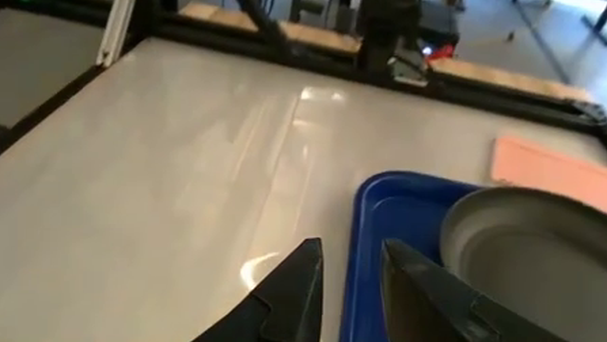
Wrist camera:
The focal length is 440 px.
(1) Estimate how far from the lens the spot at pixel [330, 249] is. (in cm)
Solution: Around 41.2 centimetres.
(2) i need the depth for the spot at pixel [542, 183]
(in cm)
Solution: Around 52.4 centimetres.
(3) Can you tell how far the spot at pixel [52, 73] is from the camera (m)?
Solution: Around 0.610 metres.
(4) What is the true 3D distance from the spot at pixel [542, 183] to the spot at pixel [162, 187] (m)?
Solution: Around 0.438 metres.
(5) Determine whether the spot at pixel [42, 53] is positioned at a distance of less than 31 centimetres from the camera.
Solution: No.
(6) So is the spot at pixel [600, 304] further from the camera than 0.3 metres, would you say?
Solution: Yes.
